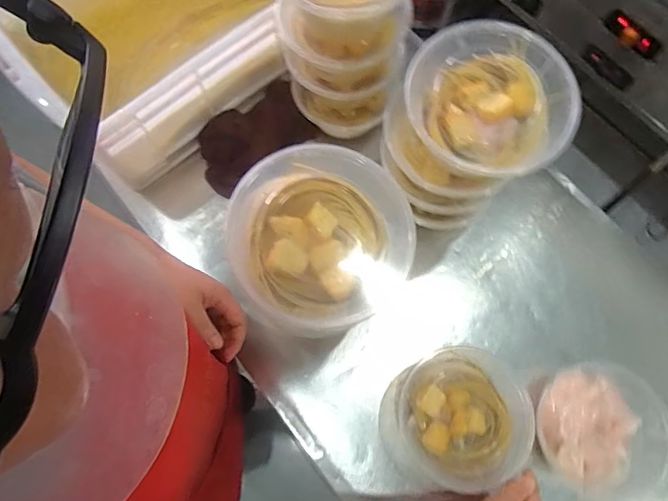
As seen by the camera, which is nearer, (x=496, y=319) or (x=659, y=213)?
(x=496, y=319)

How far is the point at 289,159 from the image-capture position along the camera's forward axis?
0.427 m

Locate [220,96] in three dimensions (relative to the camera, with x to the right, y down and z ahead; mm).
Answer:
(-177, -241, 695)

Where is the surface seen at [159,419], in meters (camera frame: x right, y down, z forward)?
(-0.062, 0.060, 0.158)

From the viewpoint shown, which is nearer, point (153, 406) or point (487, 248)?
point (153, 406)

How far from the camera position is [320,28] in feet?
1.844

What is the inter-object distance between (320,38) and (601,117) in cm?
145.5

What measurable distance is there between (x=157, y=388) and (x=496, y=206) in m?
0.661

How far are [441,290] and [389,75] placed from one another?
13.07 inches

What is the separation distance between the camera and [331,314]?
41.6 cm

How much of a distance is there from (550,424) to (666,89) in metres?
0.905

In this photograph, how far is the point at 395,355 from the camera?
0.693 m

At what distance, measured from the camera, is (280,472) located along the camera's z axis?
1.740m

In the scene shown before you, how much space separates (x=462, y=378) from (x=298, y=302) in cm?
30.5

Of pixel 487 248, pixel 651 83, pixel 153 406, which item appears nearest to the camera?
pixel 153 406

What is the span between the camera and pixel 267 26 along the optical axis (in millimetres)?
654

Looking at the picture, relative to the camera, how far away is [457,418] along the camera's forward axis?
58.3 centimetres

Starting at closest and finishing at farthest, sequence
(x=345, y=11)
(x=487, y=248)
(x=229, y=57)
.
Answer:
(x=345, y=11), (x=229, y=57), (x=487, y=248)

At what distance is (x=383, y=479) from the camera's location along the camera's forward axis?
0.604 metres

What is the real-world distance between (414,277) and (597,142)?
53.18 inches

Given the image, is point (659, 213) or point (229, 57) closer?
point (229, 57)

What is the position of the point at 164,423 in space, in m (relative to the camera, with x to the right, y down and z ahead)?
(-0.060, 0.061, 0.158)

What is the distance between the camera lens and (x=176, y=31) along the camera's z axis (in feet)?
2.436
